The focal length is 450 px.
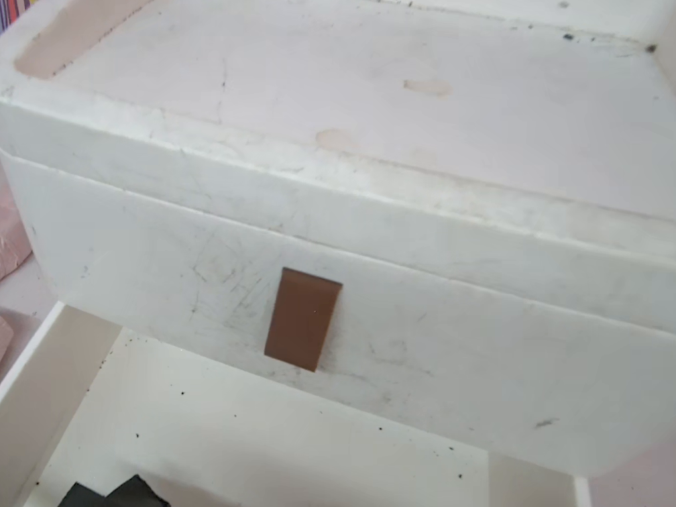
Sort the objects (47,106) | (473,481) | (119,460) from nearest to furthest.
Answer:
(47,106) < (119,460) < (473,481)

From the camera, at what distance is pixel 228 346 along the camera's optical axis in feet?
0.601

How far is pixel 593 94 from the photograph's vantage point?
0.225 metres

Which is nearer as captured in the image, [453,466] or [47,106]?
[47,106]

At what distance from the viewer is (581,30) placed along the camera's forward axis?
0.915ft

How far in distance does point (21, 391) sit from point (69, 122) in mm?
120

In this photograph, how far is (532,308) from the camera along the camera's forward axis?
0.482 feet

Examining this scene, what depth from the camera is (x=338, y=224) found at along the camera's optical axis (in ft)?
0.457

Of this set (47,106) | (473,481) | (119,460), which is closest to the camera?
(47,106)

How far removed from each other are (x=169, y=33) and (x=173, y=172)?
107mm

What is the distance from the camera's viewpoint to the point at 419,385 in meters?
0.176

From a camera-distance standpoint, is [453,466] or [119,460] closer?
[119,460]

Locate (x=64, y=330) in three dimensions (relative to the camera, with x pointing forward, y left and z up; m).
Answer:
(0.197, 0.136, -0.035)

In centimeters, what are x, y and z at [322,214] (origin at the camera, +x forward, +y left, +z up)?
(13.7, 0.6, 1.0)

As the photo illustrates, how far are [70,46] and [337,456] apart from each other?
0.744 ft

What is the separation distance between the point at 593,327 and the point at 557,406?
3.6cm

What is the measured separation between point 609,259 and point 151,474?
0.684 feet

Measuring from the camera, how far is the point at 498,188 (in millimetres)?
140

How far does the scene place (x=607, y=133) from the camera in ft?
0.661

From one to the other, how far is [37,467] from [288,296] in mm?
164

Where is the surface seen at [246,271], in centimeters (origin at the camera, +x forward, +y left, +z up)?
(15.7, 3.3, -0.6)

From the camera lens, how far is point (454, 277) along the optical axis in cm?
14.4

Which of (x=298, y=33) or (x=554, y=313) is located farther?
(x=298, y=33)
